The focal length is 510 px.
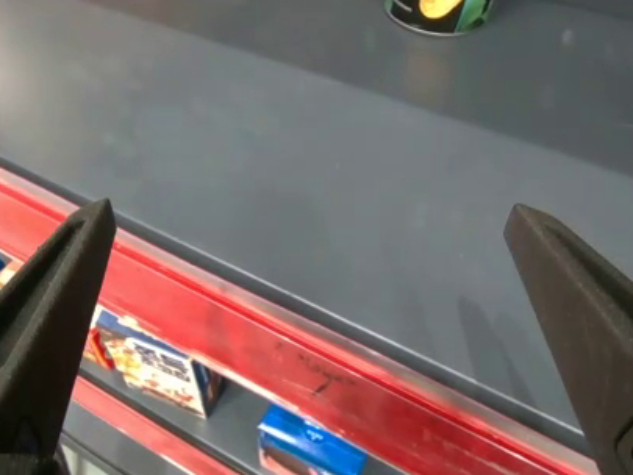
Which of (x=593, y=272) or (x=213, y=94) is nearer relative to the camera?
(x=593, y=272)

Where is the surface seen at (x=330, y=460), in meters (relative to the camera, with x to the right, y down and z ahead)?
(0.011, 0.190, 0.441)

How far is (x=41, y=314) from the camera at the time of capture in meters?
0.081

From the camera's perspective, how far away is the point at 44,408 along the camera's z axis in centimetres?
8.1

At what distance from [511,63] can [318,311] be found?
0.229m

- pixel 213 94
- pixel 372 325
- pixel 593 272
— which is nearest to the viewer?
pixel 593 272

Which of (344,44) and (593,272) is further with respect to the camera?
(344,44)

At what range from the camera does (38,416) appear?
7.9 cm

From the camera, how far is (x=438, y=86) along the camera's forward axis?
0.332m

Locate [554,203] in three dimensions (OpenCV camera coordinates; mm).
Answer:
(130, -19, 291)

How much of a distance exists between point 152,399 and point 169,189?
1.183 feet

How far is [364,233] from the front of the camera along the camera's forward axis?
0.266 meters

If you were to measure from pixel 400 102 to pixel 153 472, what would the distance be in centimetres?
69.6

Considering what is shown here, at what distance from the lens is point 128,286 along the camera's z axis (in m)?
0.253

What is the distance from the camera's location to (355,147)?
296 millimetres

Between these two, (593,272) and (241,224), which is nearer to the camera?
(593,272)

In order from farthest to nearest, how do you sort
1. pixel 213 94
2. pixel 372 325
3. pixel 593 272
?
pixel 213 94 > pixel 372 325 > pixel 593 272

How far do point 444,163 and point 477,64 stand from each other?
0.307 feet

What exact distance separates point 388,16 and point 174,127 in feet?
0.596

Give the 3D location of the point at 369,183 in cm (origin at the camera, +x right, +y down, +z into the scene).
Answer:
(2.9, -3.0, 28.3)

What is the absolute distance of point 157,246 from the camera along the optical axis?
25.0 cm

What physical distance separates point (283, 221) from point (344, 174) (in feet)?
0.155

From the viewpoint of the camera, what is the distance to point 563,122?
32.7cm
